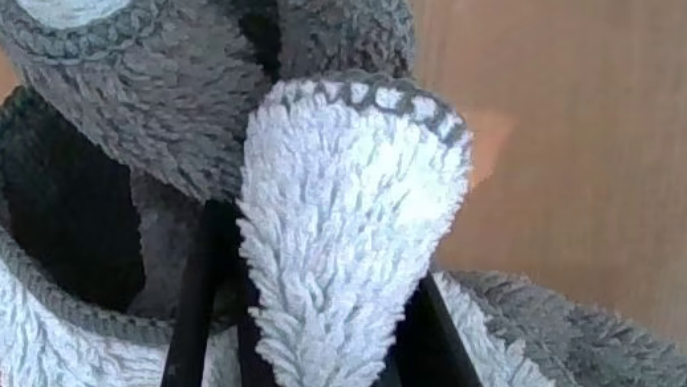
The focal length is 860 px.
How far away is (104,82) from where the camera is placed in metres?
0.118

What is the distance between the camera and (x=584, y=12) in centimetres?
48.0

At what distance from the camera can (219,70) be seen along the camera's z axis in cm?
12.2

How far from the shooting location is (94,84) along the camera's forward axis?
4.64 inches

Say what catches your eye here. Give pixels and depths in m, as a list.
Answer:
- fluffy grey-and-white cloth [195, 78]: 0.121 m

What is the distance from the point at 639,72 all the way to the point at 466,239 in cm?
13.2

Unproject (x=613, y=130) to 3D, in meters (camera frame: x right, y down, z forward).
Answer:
(0.148, -0.034, 0.513)

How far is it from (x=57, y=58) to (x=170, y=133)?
0.019m

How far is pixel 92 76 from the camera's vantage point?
11.7 centimetres

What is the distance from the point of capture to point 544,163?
20.40 inches

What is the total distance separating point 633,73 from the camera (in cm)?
49.8

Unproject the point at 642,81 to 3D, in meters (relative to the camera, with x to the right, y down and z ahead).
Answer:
(0.159, -0.060, 0.501)

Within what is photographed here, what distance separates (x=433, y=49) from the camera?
0.480 meters
